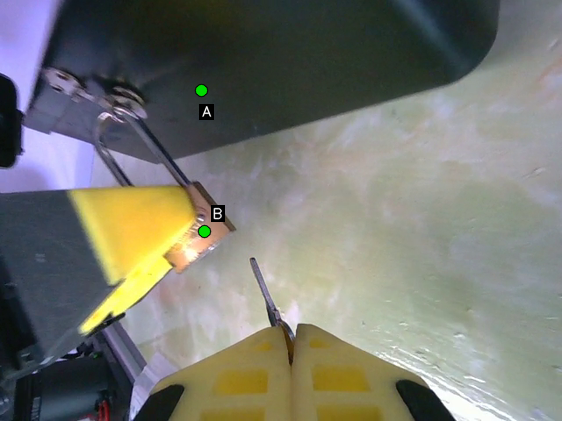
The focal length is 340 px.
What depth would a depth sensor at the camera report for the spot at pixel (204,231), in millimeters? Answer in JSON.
{"estimate_mm": 134}
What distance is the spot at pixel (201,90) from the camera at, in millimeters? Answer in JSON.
{"estimate_mm": 127}
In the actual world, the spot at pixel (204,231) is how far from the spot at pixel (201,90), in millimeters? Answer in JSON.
{"estimate_mm": 53}
